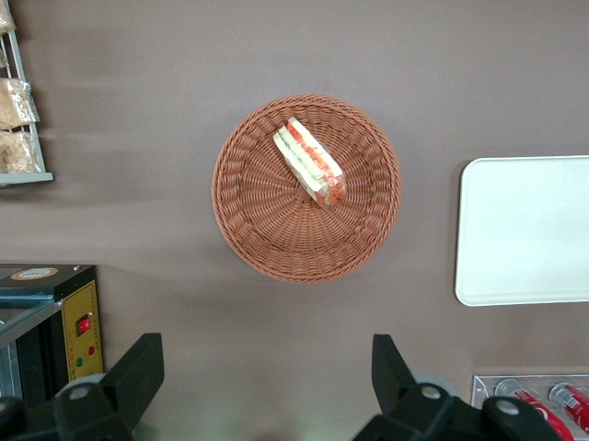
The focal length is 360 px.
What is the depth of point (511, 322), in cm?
66.5
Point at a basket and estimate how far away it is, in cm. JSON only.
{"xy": [268, 235], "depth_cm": 60.8}
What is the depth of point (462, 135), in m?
0.603
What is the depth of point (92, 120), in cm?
58.1
